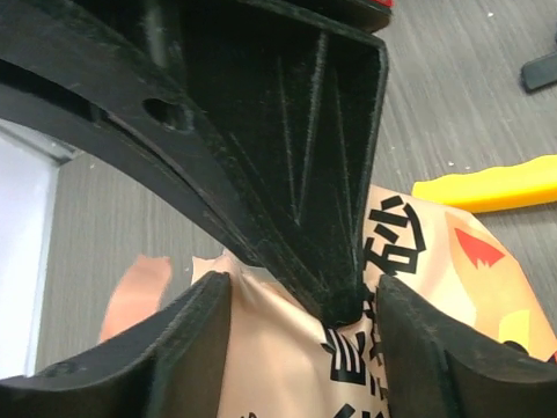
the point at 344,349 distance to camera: 12.2 cm.
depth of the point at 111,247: 47.9 cm.
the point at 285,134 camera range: 11.2 cm.
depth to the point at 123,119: 9.2 cm.
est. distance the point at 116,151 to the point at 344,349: 7.7 cm.
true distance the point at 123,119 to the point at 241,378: 8.0 cm.
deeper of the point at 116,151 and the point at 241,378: The point at 241,378.
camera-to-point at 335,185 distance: 12.2 cm.
